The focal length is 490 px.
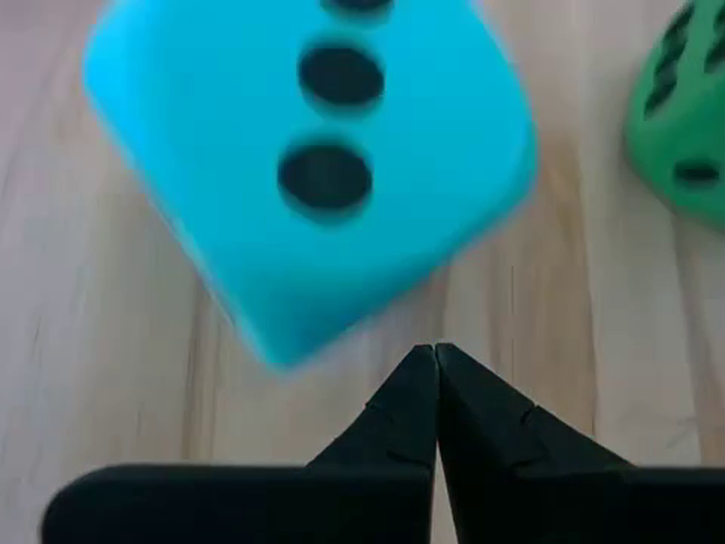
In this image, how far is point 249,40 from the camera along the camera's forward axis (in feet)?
0.297

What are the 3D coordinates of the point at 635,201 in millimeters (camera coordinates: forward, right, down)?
(197, 113, -29)

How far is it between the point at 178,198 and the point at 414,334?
0.329ft

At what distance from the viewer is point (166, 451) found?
145mm

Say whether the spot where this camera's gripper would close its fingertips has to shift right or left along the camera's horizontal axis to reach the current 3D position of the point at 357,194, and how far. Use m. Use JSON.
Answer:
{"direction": "left", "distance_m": 0.017}

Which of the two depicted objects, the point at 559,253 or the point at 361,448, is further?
the point at 559,253

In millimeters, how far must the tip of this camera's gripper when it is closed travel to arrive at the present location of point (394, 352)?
56

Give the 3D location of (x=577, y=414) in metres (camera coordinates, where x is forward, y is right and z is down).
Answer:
(0.172, 0.078, 0.052)

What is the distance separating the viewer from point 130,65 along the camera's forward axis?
85 millimetres

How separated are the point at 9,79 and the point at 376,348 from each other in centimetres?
14.3

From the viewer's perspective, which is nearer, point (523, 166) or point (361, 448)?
point (361, 448)

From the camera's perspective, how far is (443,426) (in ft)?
0.287

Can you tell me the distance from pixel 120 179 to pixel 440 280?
11.0 cm

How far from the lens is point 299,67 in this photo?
0.299 ft

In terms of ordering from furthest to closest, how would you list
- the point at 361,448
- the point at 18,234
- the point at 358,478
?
the point at 18,234
the point at 361,448
the point at 358,478

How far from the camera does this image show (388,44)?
96mm

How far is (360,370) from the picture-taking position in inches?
6.31

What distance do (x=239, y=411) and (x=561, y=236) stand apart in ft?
0.434

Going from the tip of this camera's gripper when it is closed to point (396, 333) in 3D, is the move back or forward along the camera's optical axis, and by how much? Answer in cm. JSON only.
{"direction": "forward", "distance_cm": 5.7}

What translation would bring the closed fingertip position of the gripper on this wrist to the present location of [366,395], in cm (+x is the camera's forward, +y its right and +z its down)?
(5.0, -1.5, 2.0)

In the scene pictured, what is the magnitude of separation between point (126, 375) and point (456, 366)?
104 mm

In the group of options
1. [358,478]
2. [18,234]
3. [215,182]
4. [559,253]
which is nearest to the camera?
[358,478]

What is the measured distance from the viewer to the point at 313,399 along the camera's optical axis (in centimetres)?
15.5

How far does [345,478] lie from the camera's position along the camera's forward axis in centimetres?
3.5

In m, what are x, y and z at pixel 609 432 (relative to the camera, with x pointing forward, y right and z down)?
(0.173, 0.090, 0.059)

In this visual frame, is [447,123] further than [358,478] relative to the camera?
Yes
